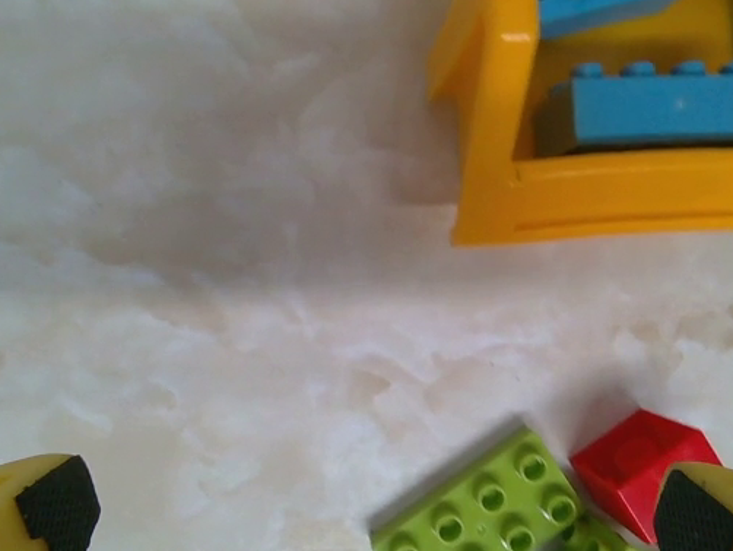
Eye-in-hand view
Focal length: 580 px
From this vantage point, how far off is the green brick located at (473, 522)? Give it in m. 0.179 meters
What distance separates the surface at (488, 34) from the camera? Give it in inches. 4.6 inches
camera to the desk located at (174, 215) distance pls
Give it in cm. 18.5 centimeters
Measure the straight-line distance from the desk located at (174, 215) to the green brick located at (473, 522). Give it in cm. 13.6 centimeters
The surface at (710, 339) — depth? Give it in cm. 19.8 centimeters
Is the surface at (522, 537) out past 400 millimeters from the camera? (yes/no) no
